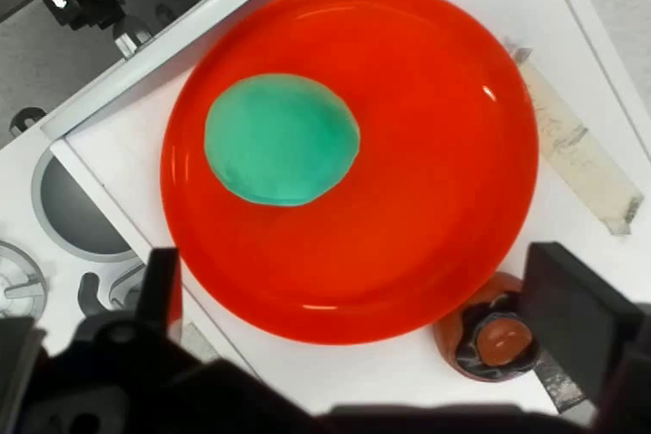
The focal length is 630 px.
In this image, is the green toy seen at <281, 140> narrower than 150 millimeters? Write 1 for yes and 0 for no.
1

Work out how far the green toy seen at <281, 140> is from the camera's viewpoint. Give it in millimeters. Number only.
261

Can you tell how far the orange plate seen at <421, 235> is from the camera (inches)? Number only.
13.0

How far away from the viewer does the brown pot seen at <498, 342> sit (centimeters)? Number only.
32.9

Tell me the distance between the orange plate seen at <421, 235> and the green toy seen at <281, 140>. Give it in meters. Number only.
0.114

